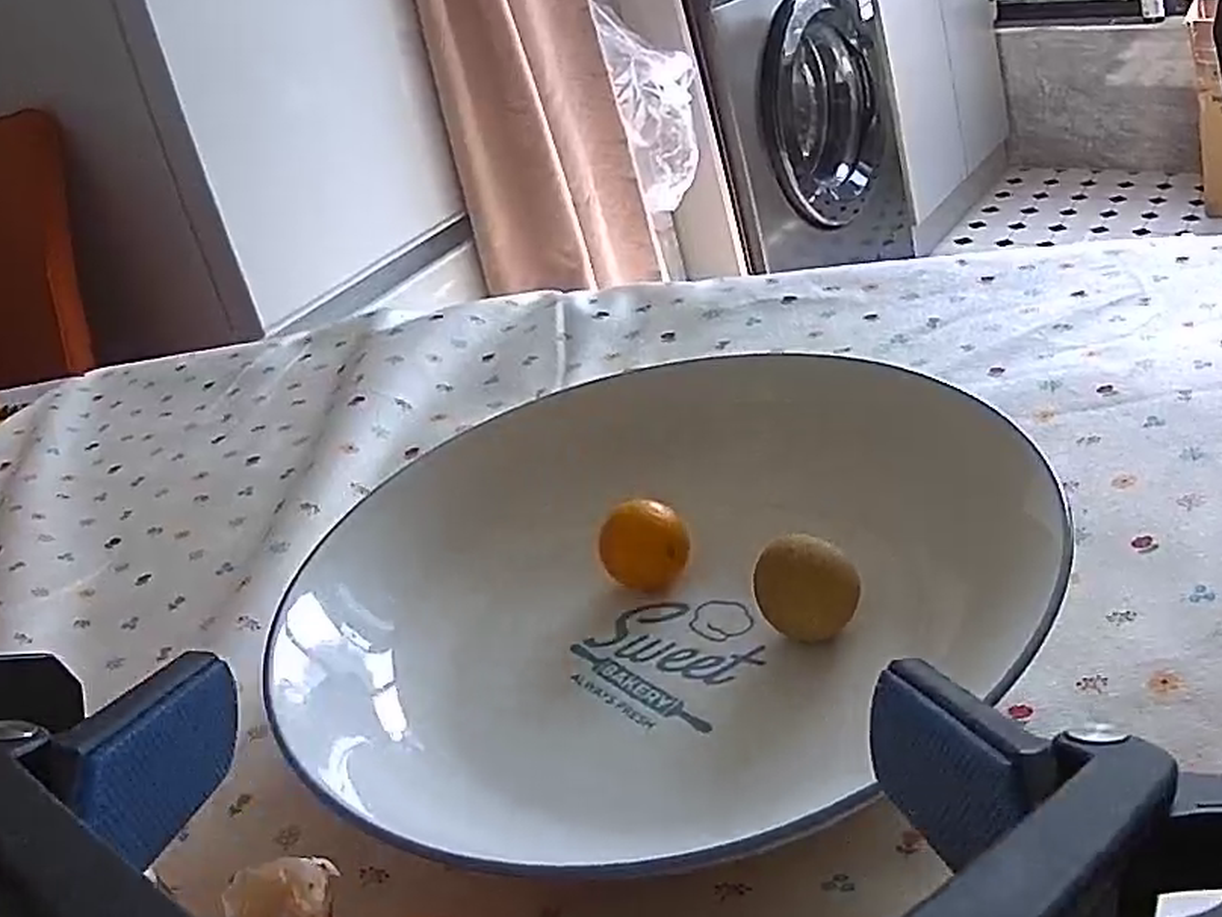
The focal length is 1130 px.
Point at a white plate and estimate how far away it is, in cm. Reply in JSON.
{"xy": [460, 680], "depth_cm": 30.3}
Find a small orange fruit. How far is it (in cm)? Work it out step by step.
Pixel: (646, 543)
Opposite edges: (610, 511), (675, 577)
Span in the image = sqrt((675 - 610)^2 + (577 - 511)^2) = 93 px
Actual span ≈ 2.6 cm
Depth = focal length * actual span / span in the image = 1130 * 2.6 / 93 = 31.6 cm
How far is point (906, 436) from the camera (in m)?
0.311
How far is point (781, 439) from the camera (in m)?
0.339
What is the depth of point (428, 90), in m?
1.268
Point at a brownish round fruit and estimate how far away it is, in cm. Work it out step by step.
Pixel: (805, 584)
Opposite edges: (806, 534), (806, 642)
Span in the image = 642 - 534 = 108 px
Actual span ≈ 2.8 cm
Depth = focal length * actual span / span in the image = 1130 * 2.8 / 108 = 29.3 cm
